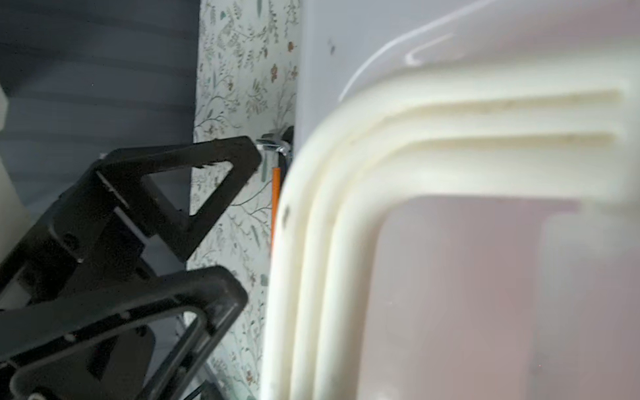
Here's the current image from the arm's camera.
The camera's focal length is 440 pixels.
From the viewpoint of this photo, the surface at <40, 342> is 12.0 centimetres away.
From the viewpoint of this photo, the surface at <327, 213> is 7.5 centimetres away.
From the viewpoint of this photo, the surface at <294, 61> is 40.4 centimetres away.
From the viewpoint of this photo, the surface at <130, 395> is 17.3 centimetres away.
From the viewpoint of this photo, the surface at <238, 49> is 52.7 centimetres away.
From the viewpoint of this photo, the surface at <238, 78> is 52.8 centimetres away.
